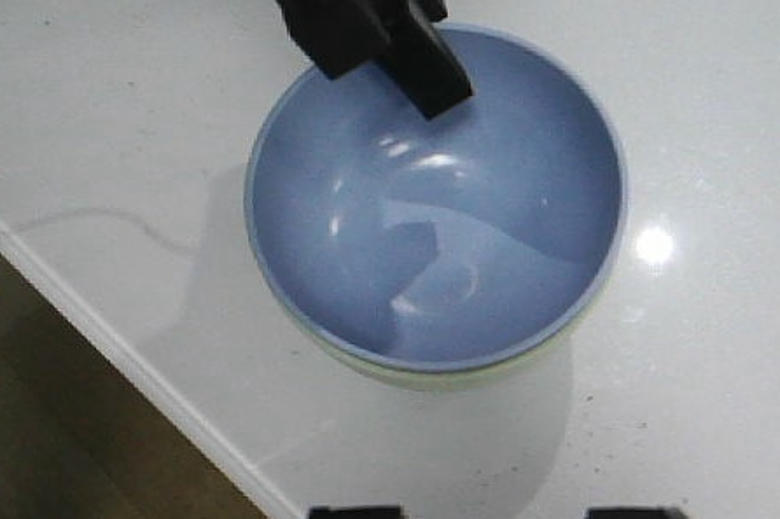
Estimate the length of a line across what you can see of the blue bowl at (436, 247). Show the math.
Physical size ≈ 13.3 cm
Edge pixels: (259, 262), (618, 151)
Size in the image = √((618 − 259)² + (262 − 151)²) = 376 px
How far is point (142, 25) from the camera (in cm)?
43.4
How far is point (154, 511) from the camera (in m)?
1.07
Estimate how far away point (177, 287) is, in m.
0.37
